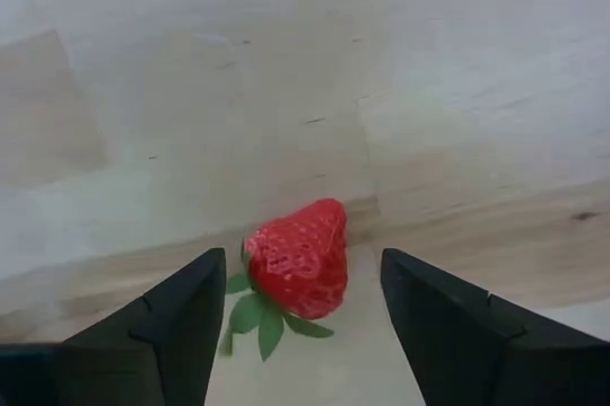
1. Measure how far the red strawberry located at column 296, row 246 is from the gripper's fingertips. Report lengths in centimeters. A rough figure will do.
Something like 1 centimeter.
